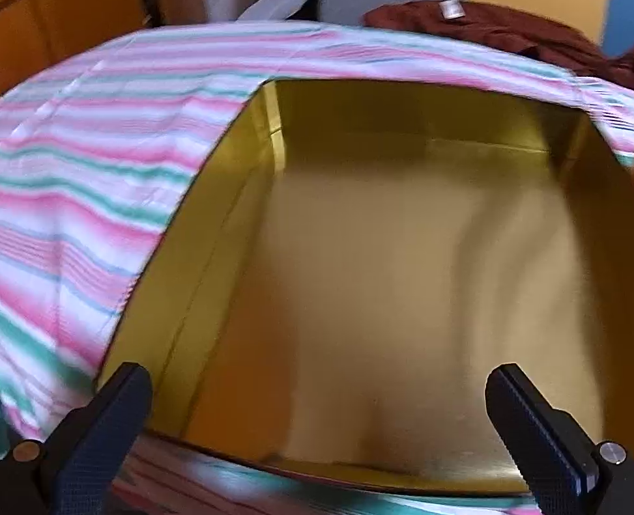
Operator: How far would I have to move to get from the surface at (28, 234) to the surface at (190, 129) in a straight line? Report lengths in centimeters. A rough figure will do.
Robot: Estimated: 18 cm.
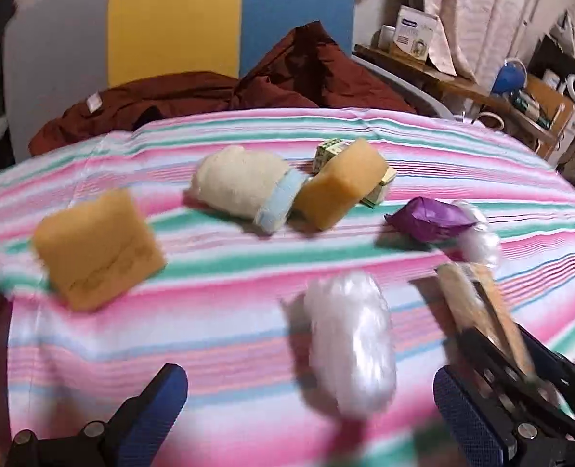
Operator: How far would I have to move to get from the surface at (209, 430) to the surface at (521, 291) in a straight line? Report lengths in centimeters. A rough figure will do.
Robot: Estimated: 26 cm.
